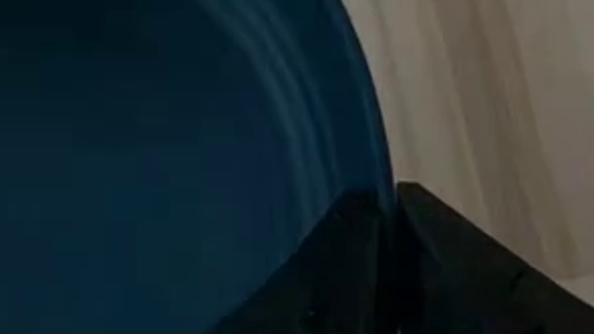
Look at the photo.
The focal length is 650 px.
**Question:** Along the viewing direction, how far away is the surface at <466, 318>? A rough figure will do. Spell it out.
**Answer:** seven centimetres

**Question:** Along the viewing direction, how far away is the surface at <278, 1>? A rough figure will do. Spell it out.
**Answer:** thirteen centimetres

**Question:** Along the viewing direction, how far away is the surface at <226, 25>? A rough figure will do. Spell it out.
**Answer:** fourteen centimetres

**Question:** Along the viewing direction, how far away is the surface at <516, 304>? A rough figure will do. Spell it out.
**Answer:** seven centimetres

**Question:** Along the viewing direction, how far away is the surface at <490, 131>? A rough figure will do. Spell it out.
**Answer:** twenty-four centimetres

